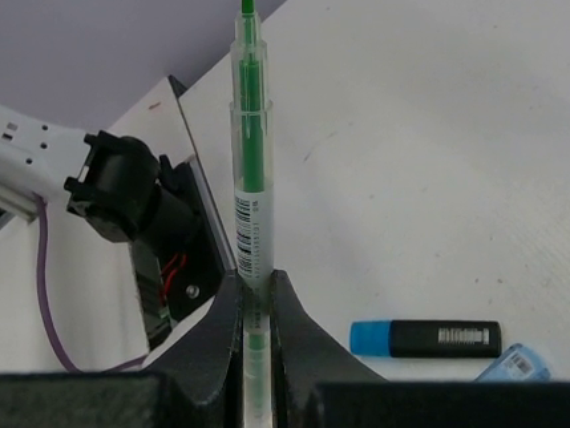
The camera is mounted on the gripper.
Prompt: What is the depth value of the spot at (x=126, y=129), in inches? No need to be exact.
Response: 30 in

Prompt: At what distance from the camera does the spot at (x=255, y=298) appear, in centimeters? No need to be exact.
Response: 14 cm

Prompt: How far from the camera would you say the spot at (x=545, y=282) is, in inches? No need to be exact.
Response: 14 in

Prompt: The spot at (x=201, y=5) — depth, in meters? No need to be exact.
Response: 0.70 m

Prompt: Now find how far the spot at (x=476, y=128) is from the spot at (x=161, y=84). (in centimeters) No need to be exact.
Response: 48 cm

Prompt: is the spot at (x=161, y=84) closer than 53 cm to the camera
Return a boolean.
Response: False

